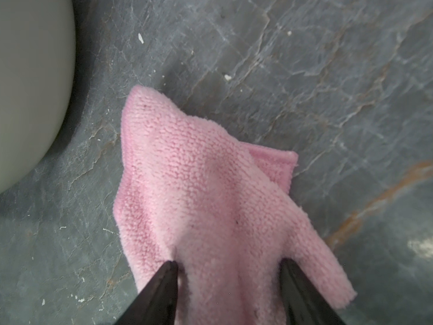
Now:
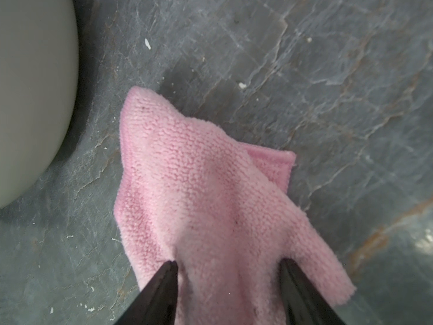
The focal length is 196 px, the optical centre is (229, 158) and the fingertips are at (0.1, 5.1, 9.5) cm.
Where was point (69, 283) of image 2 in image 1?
[61, 274]
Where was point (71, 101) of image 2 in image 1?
[67, 94]
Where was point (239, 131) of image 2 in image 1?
[225, 121]
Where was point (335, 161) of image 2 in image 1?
[312, 149]
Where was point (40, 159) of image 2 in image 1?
[34, 148]
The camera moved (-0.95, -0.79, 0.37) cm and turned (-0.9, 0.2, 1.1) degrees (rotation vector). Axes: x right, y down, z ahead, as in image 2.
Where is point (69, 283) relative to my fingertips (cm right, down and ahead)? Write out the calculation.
Match in image 1: (61, 274)
Lens distortion: small, but non-square pixels can throw off triangulation
Depth ~ 22.0 cm
Right of the camera ~ -18.0 cm
Down from the camera ~ 13.2 cm
Offset = (right, down, depth) - fingertips = (-18.0, 13.2, 22.0) - (0.1, 5.1, 9.5) = (-18.1, 8.1, 12.5) cm
Would the fingertips close on that exact spot? no
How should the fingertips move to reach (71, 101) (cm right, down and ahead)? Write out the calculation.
Match in image 1: (67, 94)
Lens distortion: small
With the camera's turn undone = (67, 94) rotated by (0.9, -0.2, -1.1) degrees = (64, 94)
Parallax in x = 64 - 71 = -7 px, too small to triangulate
Depth ~ 16.5 cm
Right of the camera ~ -13.3 cm
Down from the camera ~ -4.5 cm
Offset = (right, down, depth) - fingertips = (-13.3, -4.5, 16.5) - (0.1, 5.1, 9.5) = (-13.4, -9.6, 7.0) cm
Would the fingertips close on that exact spot? no
